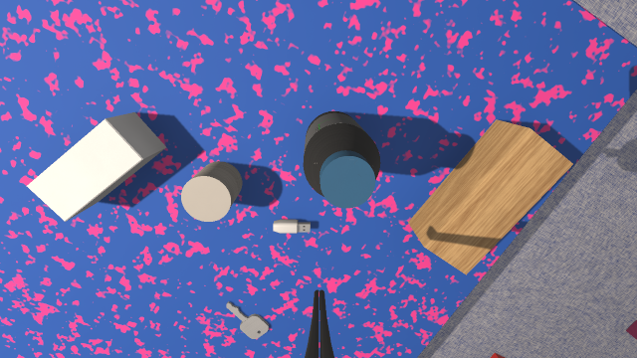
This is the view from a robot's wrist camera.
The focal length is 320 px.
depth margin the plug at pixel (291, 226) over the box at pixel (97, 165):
5cm
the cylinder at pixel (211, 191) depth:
26cm
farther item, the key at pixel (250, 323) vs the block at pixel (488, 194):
The key
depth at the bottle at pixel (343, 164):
17cm
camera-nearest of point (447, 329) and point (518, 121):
Point (518, 121)
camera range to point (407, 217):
32cm
